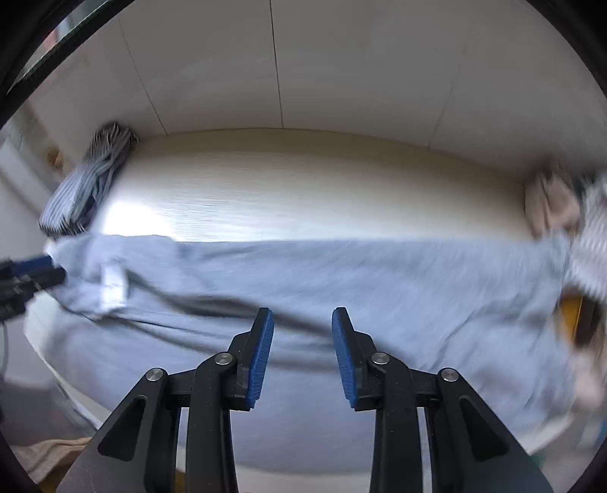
Q1. Between the spot at pixel (345, 231) and the spot at pixel (335, 130), how far is it in m? Digits only.
A1. 0.143

Q2. Say the depth of the spot at pixel (135, 135). I need it in m. Digits only.
A2. 0.289

Q3. How far off is the spot at pixel (345, 231) from whoever took this picture in m? Digits only.
A3. 0.218

Q4. Distance of the spot at pixel (426, 195) from the lens in m? Digits only.
A4. 0.235

Q5. how far is the spot at pixel (290, 442) from the spot at pixel (135, 135) in real life
I need it in m. Digits only.
A5. 0.474

Q6. Is the spot at pixel (462, 200) nearer than 0.1 m to the camera or not?
A6. no

